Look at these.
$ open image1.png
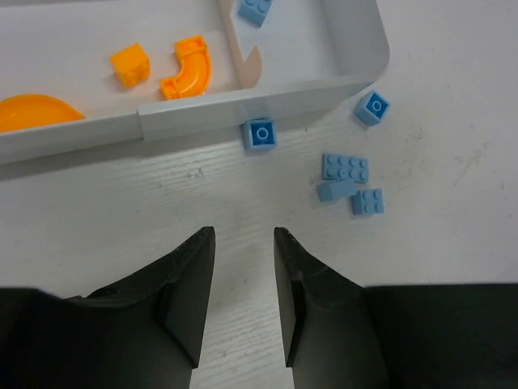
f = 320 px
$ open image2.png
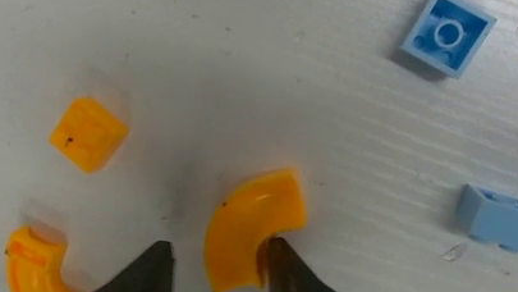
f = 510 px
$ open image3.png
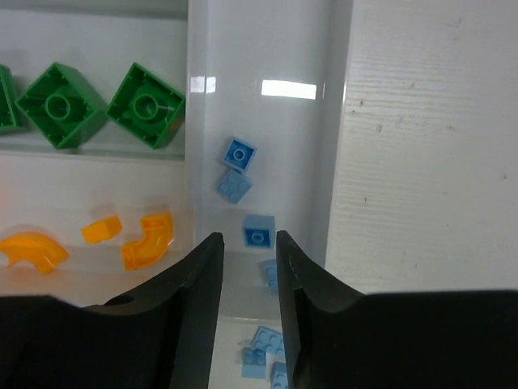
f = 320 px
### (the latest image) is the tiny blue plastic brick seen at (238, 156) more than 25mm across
No.

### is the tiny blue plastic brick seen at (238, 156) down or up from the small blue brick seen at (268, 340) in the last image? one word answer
Up.

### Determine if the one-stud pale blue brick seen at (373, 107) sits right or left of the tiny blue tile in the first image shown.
Right.

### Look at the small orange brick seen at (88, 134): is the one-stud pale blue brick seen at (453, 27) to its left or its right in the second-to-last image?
Right.

